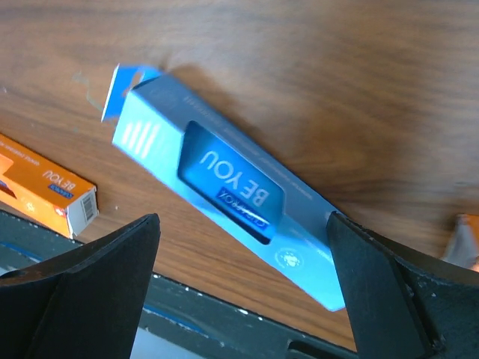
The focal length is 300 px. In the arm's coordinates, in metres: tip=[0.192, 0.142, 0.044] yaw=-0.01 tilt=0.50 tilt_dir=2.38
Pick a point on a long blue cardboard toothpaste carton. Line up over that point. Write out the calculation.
Long blue cardboard toothpaste carton: pixel (225, 183)
Where the gripper would land: (243, 218)
Error right in the image ≈ -0.012 m
Error up in the image ≈ 0.015 m
Image right, in the arm's axes = (cos(yaw), sin(yaw)) = (cos(-0.01), sin(-0.01)) = (1.000, -0.010)
Image up, in the arm's axes = (-sin(yaw), cos(yaw)) = (0.010, 1.000)
Move = error right · image right + error up · image up = -0.012 · (1.000, -0.010) + 0.015 · (0.010, 1.000) = (-0.012, 0.015) m
Target = tip + move = (0.192, 0.142) + (-0.012, 0.015) = (0.180, 0.157) m
Distance to move = √((-0.012)² + 0.015²) = 0.019 m
Lined up before the move (within 0.02 m)? 0.019 < 0.02, so yes
